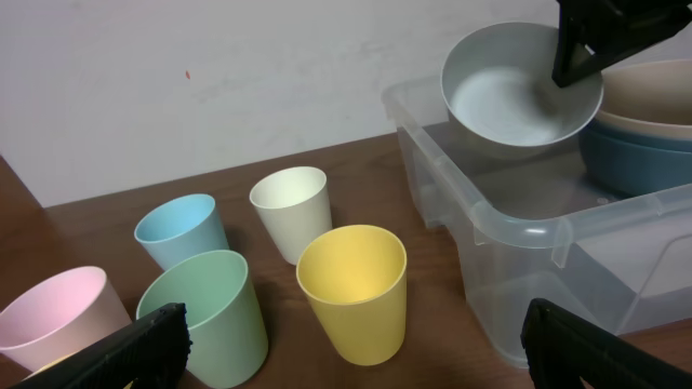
quick check: the blue bowl near (x=638, y=162) left or right of the tool tip
Tell me briefly.
=> Easy: right.
